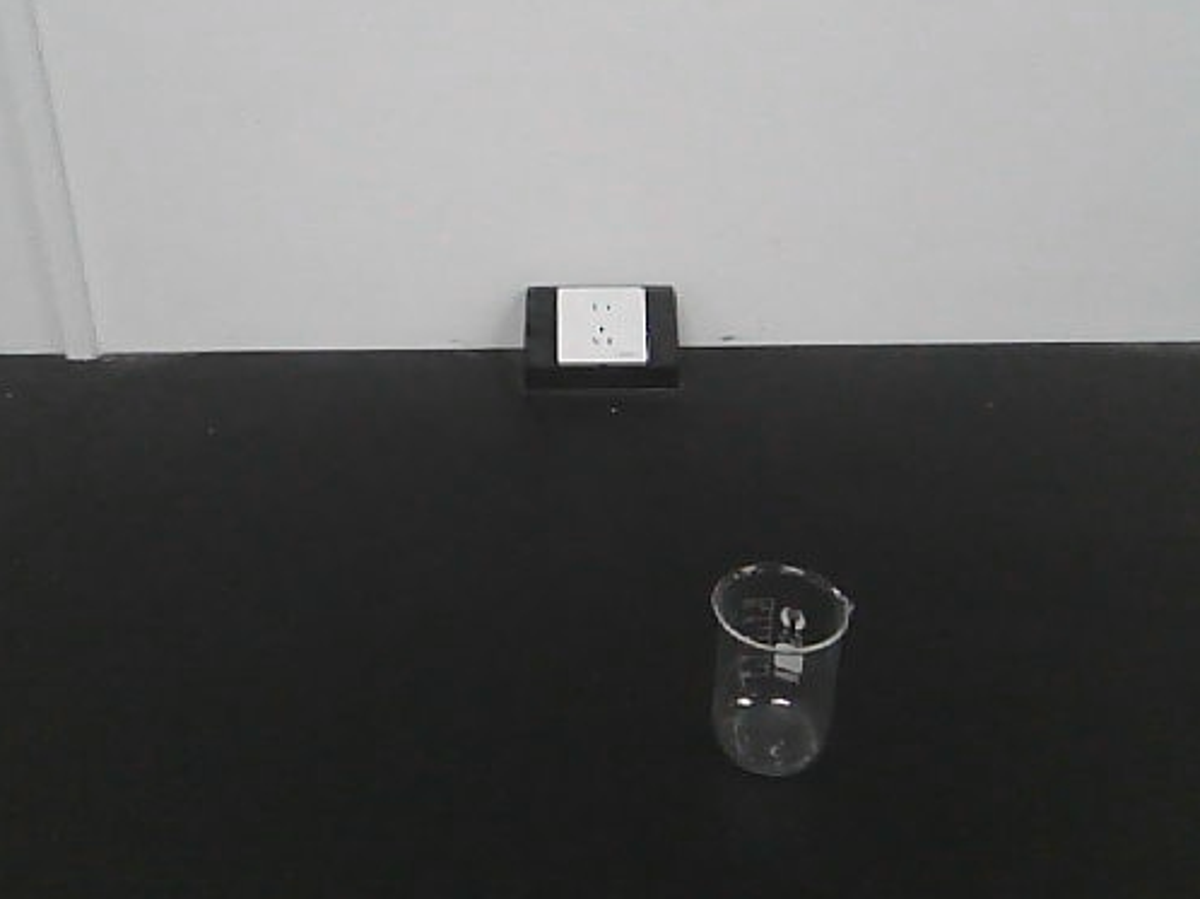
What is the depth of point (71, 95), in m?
1.087
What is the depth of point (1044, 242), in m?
1.169
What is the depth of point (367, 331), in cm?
117.9
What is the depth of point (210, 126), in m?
1.094
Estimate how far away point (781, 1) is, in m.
1.065
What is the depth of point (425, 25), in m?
1.058
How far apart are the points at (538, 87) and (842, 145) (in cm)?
28.5
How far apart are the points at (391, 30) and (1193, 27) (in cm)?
72.3
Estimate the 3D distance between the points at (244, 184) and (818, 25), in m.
0.541
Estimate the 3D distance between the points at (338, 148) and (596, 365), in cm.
30.8
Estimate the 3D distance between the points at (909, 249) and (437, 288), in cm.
45.6
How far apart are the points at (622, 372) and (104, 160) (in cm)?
52.0
